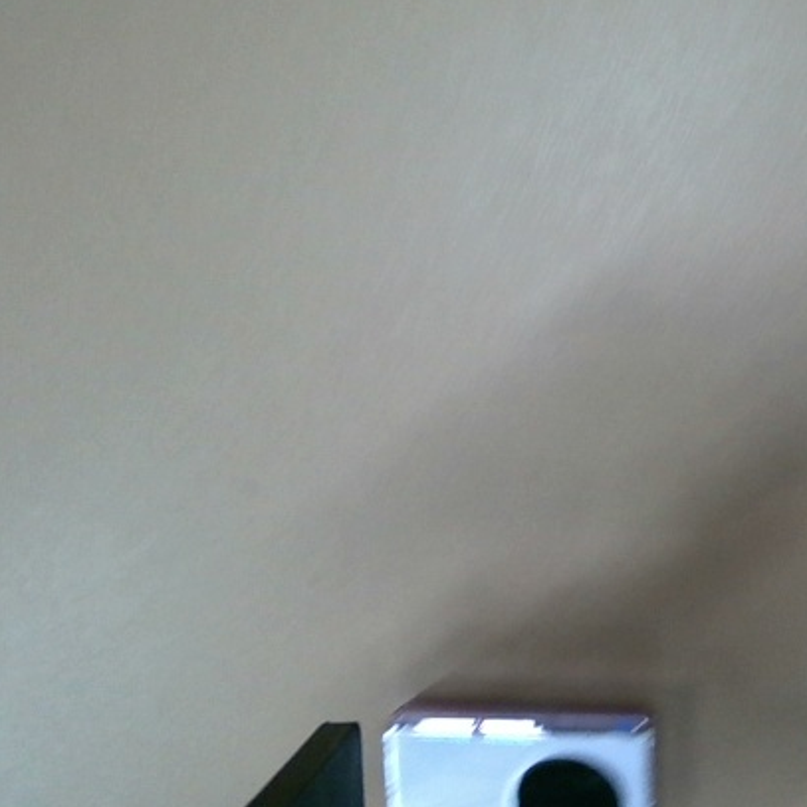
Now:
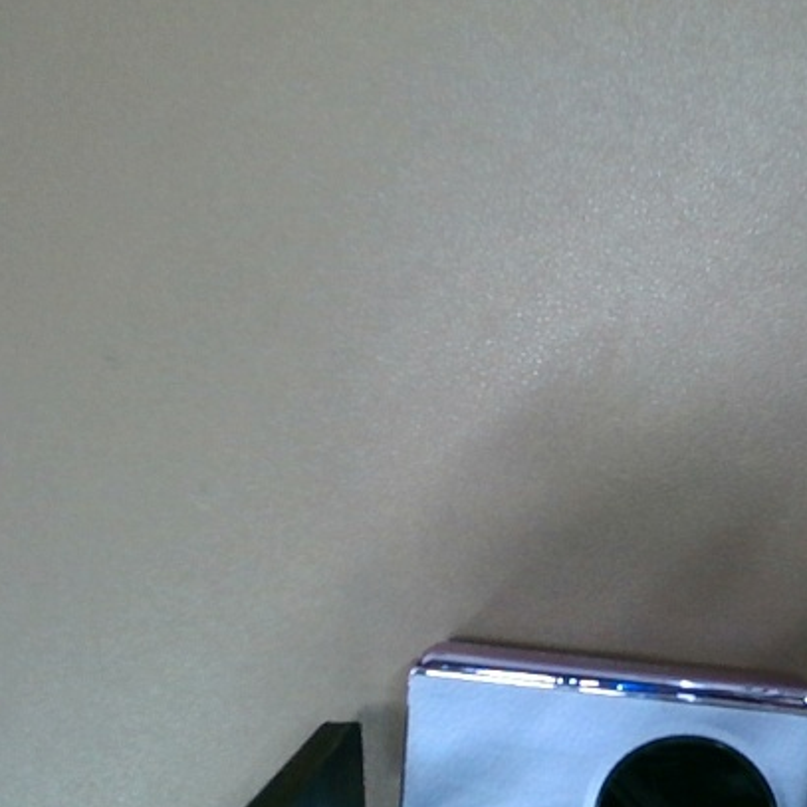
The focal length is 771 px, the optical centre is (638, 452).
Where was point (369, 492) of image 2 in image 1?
[422, 595]
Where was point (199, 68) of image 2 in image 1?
[320, 298]
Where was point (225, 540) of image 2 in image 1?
[319, 614]
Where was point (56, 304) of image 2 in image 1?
[207, 447]
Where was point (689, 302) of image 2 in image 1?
[648, 500]
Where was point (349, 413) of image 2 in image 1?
[412, 543]
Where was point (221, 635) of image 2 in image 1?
[313, 673]
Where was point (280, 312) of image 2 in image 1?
[368, 472]
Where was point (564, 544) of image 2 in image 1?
[550, 640]
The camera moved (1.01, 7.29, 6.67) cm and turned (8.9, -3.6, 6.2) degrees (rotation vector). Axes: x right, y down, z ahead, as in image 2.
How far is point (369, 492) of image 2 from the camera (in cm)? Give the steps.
Match in image 1: (422, 595)
Lens distortion: small
With the camera's turn undone = (422, 595) rotated by (-8.9, 3.6, -6.2) degrees = (489, 741)
Shift in y = 741 - 492 = 249 px
Pixels from centre = 741 - 452 = 289 px
Depth = (focal length · move down - pixels from centre · move ahead) / shift = (771 · 7.29 - 289 · 6.67) / 249 = (5620.59 - 1927.63) / 249 = 3692.96 / 249 = 14.8 cm
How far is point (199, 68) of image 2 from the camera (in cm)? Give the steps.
Match in image 1: (320, 298)
Lens distortion: small
With the camera's turn undone = (320, 298) rotated by (-8.9, 3.6, -6.2) degrees = (372, 453)
Shift in y = 453 - 68 = 385 px
Pixels from centre = 453 - 452 = 1 px
Depth = (focal length · move down - pixels from centre · move ahead) / shift = (771 · 7.29 - 1 · 6.67) / 385 = (5620.59 - 6.67) / 385 = 5613.92 / 385 = 14.6 cm
